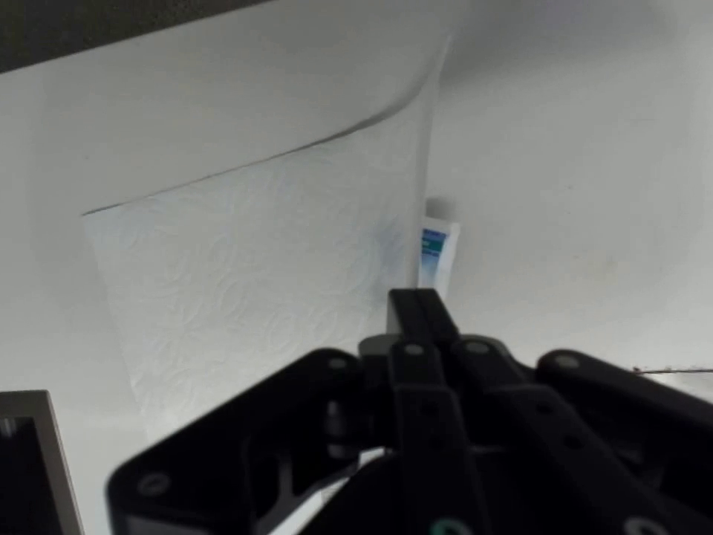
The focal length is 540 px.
Q: Give me the range from the camera to the spot at (x=64, y=294). Tell me briefly.
A: 33.5 centimetres or so.
Q: Need to know if the spot at (x=619, y=510) is further from the camera than the spot at (x=541, y=117). Answer yes or no.
A: No
Q: At what distance from the camera does the spot at (x=503, y=287) appear? Tell me briefly.
A: Somewhere near 27.3 centimetres.
Q: dist the spot at (x=503, y=287) to the spot at (x=2, y=276)? Answer in a sentence.
A: They're about 31.3 centimetres apart.
